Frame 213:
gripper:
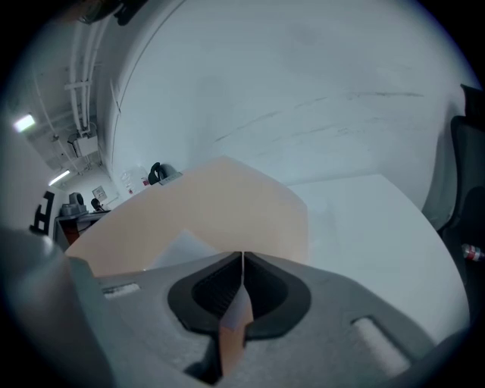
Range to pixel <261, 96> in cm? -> 38.8 centimeters
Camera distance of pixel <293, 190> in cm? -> 48.4 centimeters
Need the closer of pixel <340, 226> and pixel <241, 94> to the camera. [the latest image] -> pixel <340, 226>
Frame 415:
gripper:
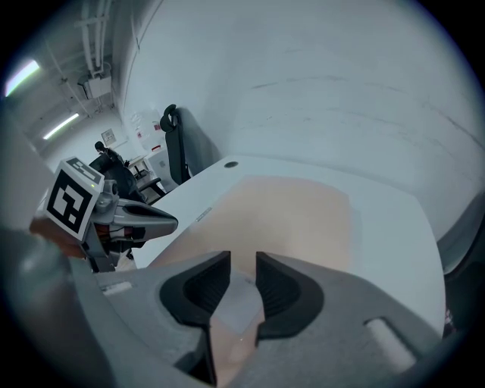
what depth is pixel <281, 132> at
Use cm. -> 43.8 centimeters
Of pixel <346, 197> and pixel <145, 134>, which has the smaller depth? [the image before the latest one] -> pixel <346, 197>
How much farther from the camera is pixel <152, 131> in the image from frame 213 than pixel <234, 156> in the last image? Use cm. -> 12.1 centimeters
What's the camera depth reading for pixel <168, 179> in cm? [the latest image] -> 115.5 centimeters
